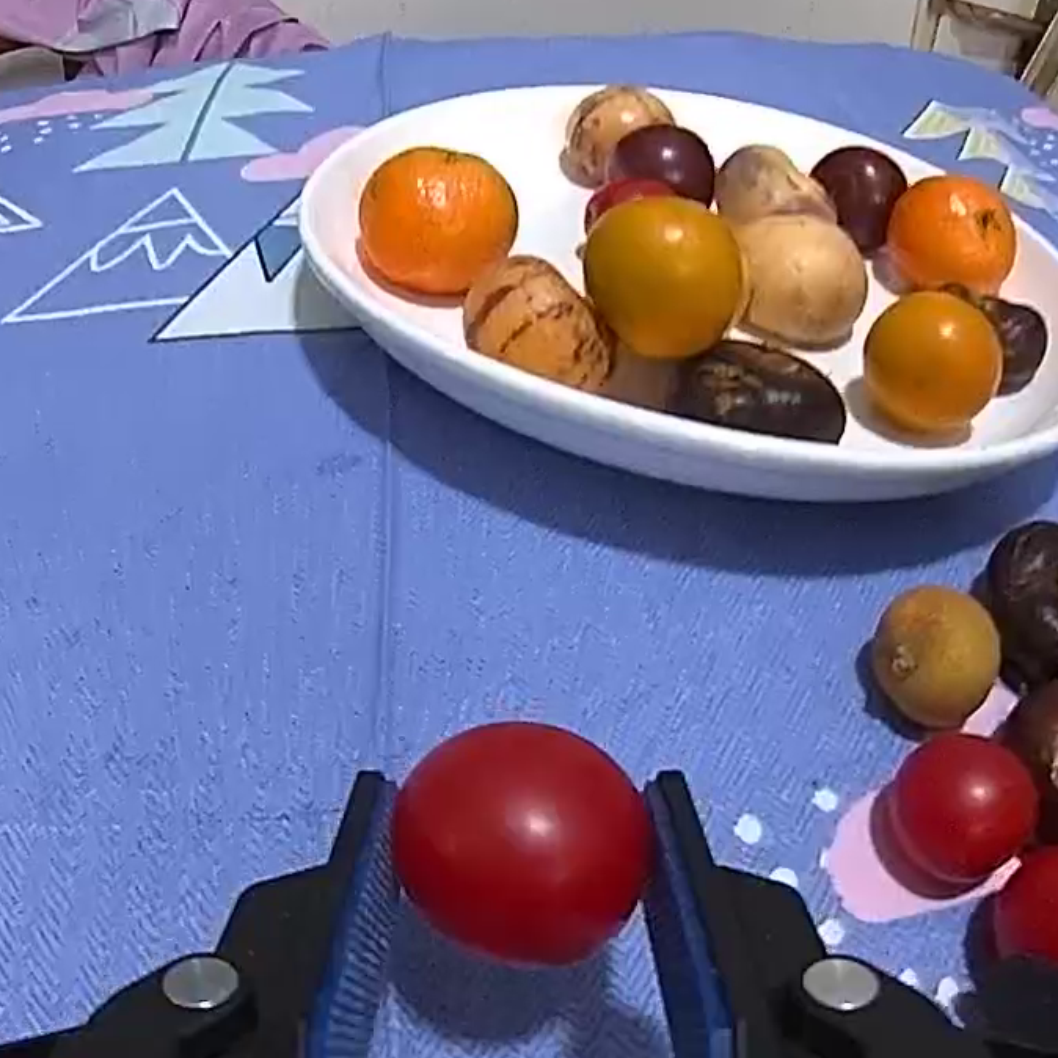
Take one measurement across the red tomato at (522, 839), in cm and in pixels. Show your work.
Physical span ≈ 2.9 cm
Opposite edges: (516, 964), (528, 723)
Apparent span = √((528 - 516)² + (964 - 723)²) = 241 px
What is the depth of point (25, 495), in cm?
22.2
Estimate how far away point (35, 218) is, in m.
0.33
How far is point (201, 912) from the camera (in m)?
0.15
